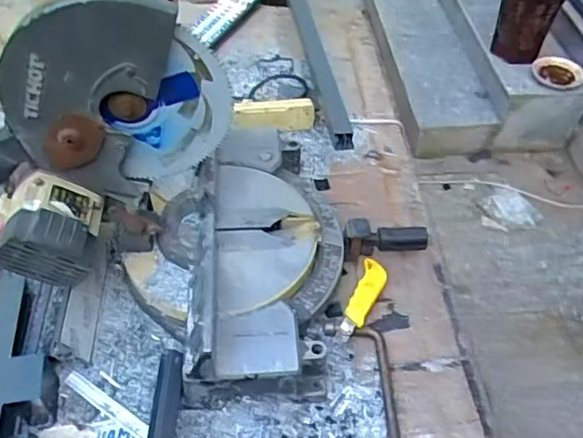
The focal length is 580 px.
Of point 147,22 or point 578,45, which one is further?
point 578,45

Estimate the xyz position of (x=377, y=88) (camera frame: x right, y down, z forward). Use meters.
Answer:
(0.198, -0.298, 1.323)

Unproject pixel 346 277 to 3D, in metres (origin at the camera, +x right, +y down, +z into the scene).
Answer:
(0.086, 0.092, 0.906)

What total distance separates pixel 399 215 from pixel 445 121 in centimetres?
130.0

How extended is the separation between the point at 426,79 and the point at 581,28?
62.6 centimetres

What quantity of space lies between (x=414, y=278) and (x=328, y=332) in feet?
0.580

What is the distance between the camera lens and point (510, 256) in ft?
6.126

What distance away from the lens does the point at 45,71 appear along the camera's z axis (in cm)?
64.2

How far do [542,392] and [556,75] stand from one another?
3.999ft

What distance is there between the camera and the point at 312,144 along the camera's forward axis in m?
1.143

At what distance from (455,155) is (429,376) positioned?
1.555 m

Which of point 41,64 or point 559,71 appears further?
point 559,71

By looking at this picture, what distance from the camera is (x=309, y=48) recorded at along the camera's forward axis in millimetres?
1165

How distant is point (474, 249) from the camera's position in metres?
1.892

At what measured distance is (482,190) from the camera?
205.1 centimetres

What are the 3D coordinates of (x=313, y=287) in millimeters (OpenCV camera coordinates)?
(32, 99, 835)

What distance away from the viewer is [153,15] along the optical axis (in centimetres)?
60.4

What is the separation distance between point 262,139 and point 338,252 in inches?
10.19

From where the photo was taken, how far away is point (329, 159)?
1.112 m

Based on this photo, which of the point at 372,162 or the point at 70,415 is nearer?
the point at 70,415

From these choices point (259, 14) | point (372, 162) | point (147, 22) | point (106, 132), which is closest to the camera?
point (147, 22)

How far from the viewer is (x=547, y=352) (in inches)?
64.18

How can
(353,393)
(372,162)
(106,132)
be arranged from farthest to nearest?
1. (372,162)
2. (353,393)
3. (106,132)
